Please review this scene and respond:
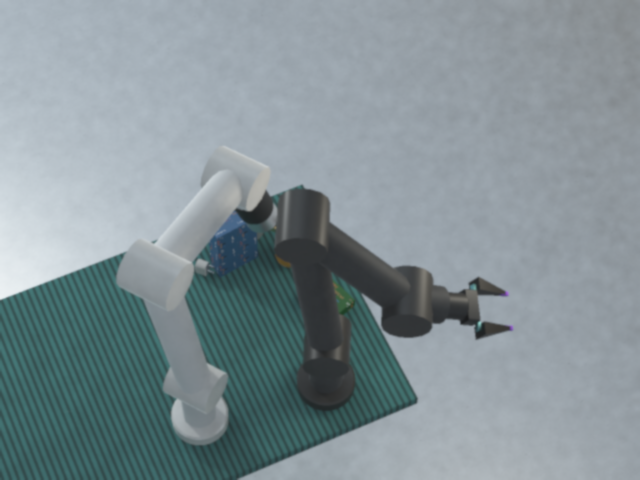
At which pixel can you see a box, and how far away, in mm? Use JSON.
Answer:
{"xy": [232, 245], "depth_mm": 3326}

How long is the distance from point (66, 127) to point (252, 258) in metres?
1.36

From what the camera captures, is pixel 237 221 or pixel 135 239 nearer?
pixel 237 221

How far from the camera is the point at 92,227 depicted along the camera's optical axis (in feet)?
14.49

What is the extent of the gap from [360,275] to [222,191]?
0.936 feet

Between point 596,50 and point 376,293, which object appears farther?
point 596,50

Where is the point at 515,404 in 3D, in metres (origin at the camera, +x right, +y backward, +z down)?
(0.519, -4.150, 0.437)

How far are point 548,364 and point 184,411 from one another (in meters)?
1.39

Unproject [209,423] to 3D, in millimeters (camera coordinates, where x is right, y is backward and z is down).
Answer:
(-225, -3187, 374)

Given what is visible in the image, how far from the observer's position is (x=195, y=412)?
3121mm

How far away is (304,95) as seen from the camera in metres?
4.66

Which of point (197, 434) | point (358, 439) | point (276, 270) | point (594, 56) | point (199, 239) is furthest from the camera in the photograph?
point (594, 56)

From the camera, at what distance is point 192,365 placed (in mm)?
2906

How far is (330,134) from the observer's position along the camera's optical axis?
180.58 inches

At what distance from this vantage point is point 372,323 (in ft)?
11.00

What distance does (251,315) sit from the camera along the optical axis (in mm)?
3361

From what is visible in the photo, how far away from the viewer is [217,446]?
320.5cm

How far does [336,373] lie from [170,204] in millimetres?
1468
